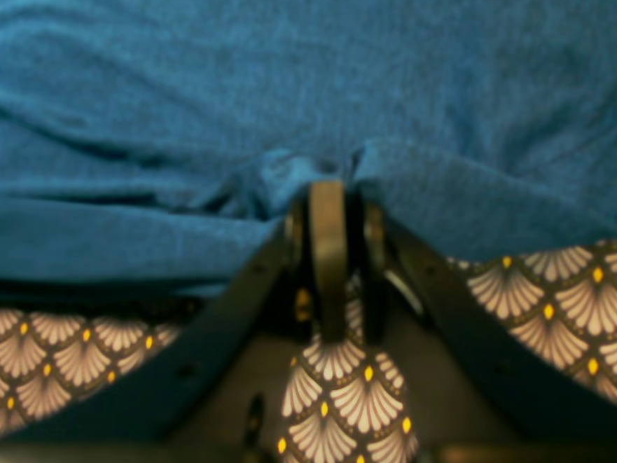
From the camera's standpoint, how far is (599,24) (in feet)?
0.55

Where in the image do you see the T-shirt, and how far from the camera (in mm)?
(249,93), 214 mm

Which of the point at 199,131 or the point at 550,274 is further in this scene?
the point at 199,131

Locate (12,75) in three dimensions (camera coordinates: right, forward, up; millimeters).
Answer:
(-178, 252, 94)

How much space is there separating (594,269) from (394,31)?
15.2 centimetres

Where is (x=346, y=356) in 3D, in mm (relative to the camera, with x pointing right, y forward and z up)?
(18, 181, -60)

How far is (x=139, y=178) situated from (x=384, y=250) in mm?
173

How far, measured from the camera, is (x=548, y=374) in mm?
53

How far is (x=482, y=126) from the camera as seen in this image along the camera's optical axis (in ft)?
0.56

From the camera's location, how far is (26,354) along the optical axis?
22.5 centimetres

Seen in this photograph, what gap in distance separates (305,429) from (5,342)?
177 mm

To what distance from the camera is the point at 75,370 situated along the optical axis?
21.5cm

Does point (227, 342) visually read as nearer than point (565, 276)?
Yes

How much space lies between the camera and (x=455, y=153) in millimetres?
178

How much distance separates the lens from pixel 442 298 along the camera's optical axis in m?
0.07

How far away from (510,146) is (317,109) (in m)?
0.10

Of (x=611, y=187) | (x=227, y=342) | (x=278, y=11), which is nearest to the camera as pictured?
(x=227, y=342)

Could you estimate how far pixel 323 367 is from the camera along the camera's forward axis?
0.600 feet
